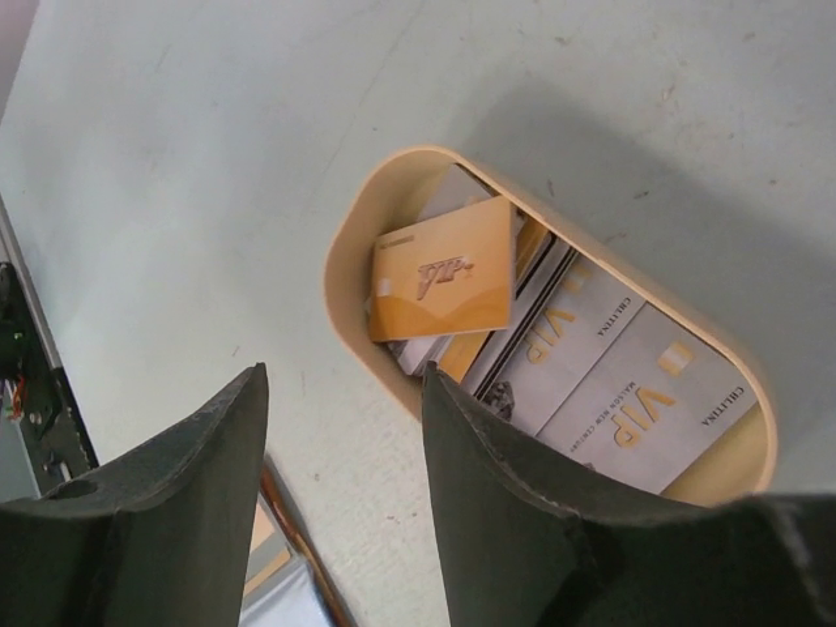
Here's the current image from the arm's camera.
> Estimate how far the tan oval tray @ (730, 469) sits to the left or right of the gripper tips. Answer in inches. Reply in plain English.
Looks like 5.2 inches to the right.
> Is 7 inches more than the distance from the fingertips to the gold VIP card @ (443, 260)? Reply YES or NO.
YES
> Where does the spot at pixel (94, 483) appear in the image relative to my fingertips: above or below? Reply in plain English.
In the image, the spot at pixel (94, 483) is below the fingertips.
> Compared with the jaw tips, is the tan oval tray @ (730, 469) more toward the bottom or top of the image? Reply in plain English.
The tan oval tray @ (730, 469) is nearer the bottom of the image than the jaw tips.
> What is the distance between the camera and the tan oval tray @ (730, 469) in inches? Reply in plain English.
Looks like 7.6 inches.
